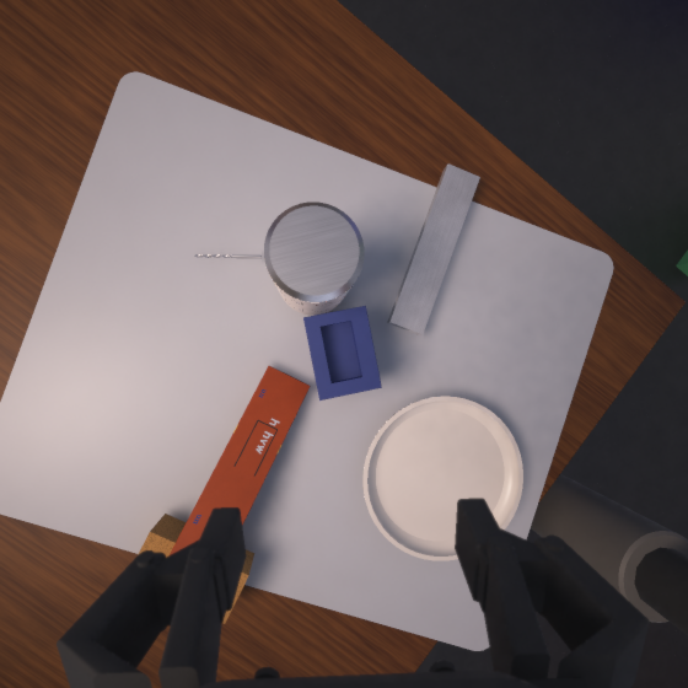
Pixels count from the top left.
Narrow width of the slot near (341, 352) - 2.6 centimetres
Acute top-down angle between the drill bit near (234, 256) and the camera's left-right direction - 0 degrees
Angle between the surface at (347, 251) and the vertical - 90 degrees
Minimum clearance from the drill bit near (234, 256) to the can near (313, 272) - 1.9 centimetres
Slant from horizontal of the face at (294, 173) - 0 degrees
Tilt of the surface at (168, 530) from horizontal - 90 degrees
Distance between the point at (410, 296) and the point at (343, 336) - 8.2 centimetres
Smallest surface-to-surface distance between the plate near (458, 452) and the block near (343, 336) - 3.5 centimetres
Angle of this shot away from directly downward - 5 degrees
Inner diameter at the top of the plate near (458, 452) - 14.7 centimetres
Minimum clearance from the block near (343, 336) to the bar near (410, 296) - 2.6 centimetres
